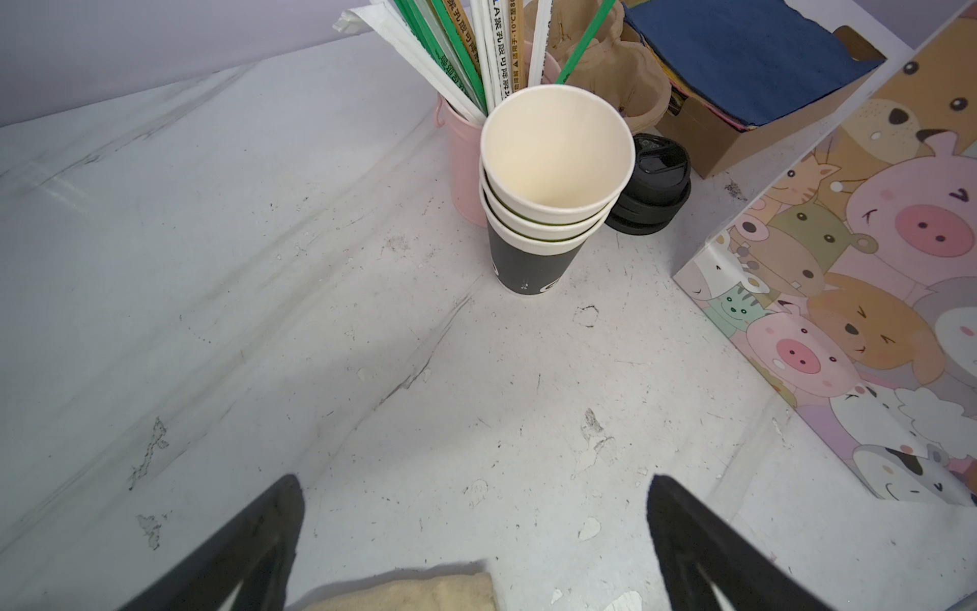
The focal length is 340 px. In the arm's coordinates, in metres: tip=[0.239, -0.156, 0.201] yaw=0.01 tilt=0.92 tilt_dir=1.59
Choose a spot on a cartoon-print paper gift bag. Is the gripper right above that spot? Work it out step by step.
Cartoon-print paper gift bag: at (832, 283)
Where the gripper would land: (481, 484)
Gap right in the picture ≈ 0.212 m
Gap up in the picture ≈ 0.103 m
Picture right, in the arm's axes = (cos(yaw), sin(yaw)) = (cos(0.01), sin(0.01)) = (1.000, 0.010)
Picture up, in the arm's axes = (-sin(yaw), cos(yaw)) = (-0.010, 1.000)
Move = gap right · picture right + gap up · picture up = 0.212 · (1.000, 0.010) + 0.103 · (-0.010, 1.000) = (0.211, 0.105) m
New position = tip + move = (0.239, -0.156) + (0.211, 0.105) = (0.450, -0.051) m
Length of the move = √(0.211² + 0.105²) = 0.236 m
Lined up (within 0.02 m)? 0.236 ≥ 0.02, so no
